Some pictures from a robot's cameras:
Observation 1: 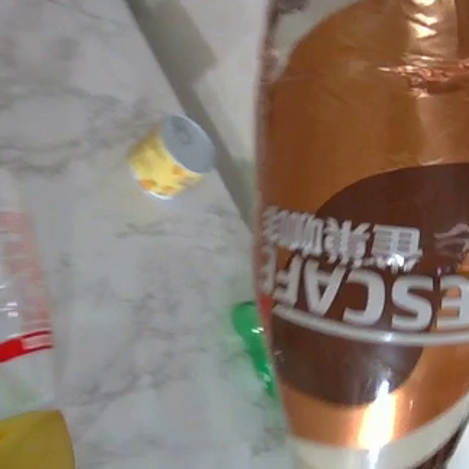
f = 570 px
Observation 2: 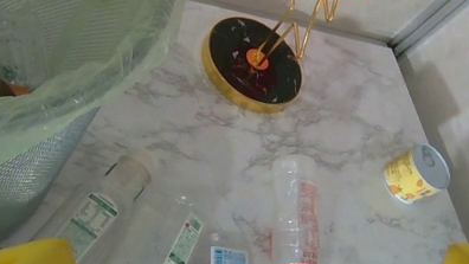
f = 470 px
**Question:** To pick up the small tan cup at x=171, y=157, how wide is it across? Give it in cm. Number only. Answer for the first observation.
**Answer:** 9.2

